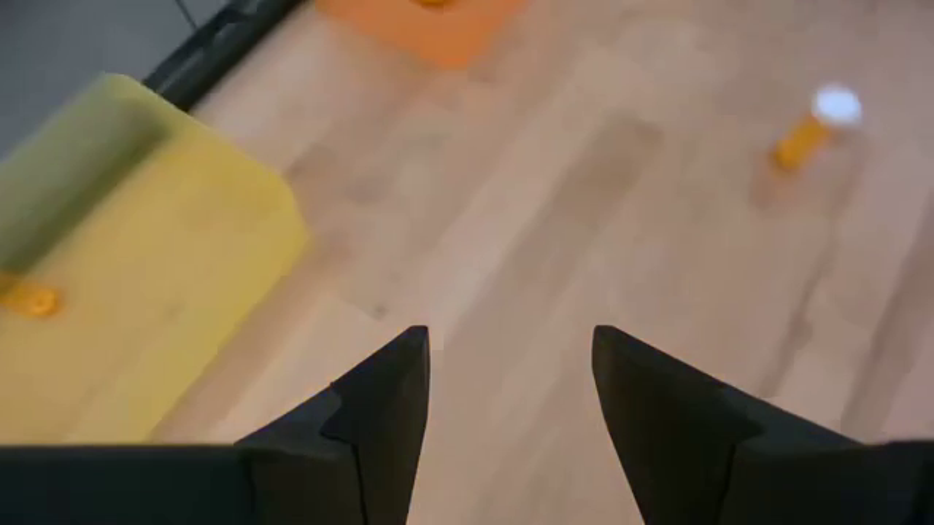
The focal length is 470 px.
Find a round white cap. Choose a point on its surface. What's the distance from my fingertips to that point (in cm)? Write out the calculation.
Where the fingertips would meet: at (514, 349), depth: about 11.0 cm
Round white cap: at (835, 107), depth: about 30.0 cm
Forward = object depth - fingertip depth = 30.0 - 11.0 = 19.0 cm
Right of the fingertips: about 22.5 cm
Down from the fingertips: about -12.2 cm
Total distance = sqrt(forward^2 + right^2 + down^2) = sqrt(19.0^2 + 22.5^2 + (-12.2)^2) = 31.9 cm
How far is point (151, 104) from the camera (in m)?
0.334
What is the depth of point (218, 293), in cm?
29.0
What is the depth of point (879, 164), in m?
0.351
